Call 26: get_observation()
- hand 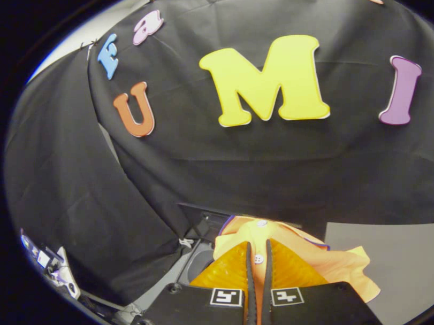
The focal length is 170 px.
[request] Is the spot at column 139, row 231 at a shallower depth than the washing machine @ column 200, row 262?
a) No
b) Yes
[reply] a)
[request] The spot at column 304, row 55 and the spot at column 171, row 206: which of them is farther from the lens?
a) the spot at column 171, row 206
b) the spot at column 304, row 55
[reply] a)
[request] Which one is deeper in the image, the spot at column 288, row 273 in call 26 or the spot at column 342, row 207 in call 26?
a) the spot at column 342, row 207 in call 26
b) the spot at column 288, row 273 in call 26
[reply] a)
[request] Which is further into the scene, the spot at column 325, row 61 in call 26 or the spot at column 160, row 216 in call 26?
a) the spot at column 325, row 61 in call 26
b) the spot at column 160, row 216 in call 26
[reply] b)
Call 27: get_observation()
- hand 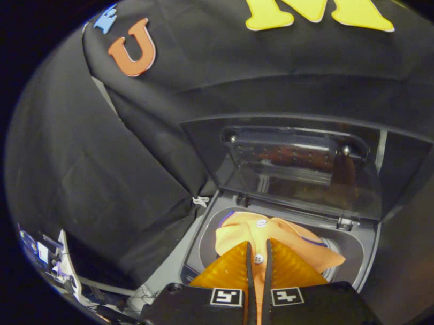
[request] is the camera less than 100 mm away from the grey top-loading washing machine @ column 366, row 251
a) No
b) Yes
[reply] a)
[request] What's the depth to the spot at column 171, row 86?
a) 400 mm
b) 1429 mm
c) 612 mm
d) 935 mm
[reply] c)
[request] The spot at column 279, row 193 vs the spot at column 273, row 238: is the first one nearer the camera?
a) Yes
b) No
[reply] b)
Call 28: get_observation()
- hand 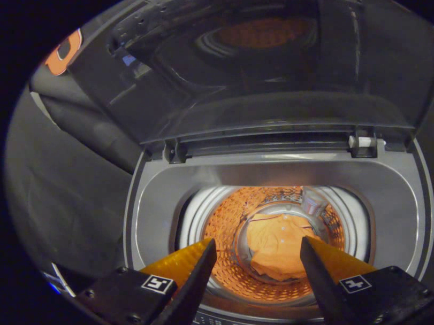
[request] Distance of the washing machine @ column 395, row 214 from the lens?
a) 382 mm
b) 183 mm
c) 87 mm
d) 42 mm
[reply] c)
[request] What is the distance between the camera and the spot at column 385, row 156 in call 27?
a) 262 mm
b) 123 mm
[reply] b)
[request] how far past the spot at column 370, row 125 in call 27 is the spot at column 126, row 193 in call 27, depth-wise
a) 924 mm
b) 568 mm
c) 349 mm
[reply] a)
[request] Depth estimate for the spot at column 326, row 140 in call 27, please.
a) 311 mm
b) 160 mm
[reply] b)
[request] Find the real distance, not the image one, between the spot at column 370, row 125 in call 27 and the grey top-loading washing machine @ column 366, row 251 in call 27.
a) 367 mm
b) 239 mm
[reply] b)
